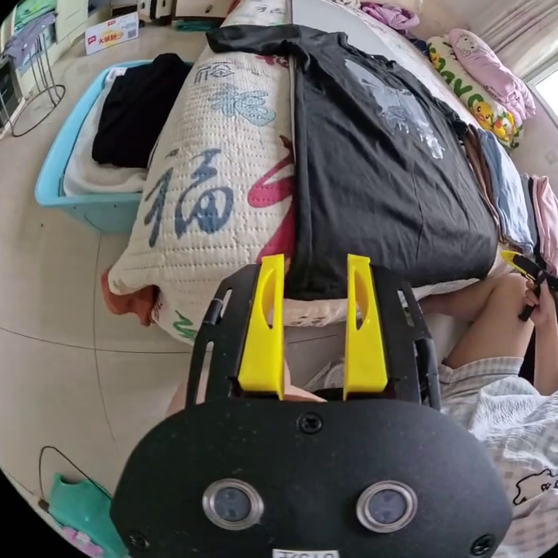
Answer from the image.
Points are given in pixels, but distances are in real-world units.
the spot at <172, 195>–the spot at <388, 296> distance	0.22 metres
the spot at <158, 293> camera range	0.38 metres
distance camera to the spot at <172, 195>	0.21 metres
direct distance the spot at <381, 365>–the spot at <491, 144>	0.89 metres
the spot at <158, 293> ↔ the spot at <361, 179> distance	0.39 metres
